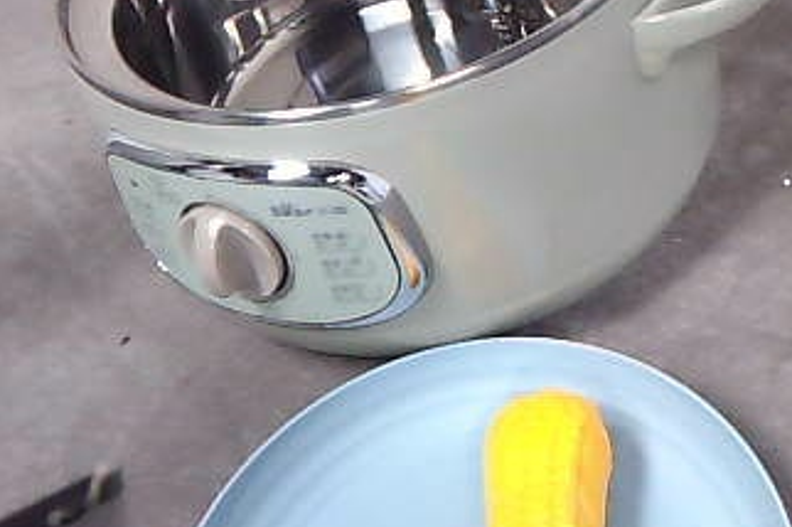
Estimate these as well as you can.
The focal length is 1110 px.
1. Where would you grab the corn, its left or right side, to pull it out toward the nearest side edge of the image?
right
2. After a horizontal flip (left swapped with right), which half of the image would the corn be in, left or right?
left
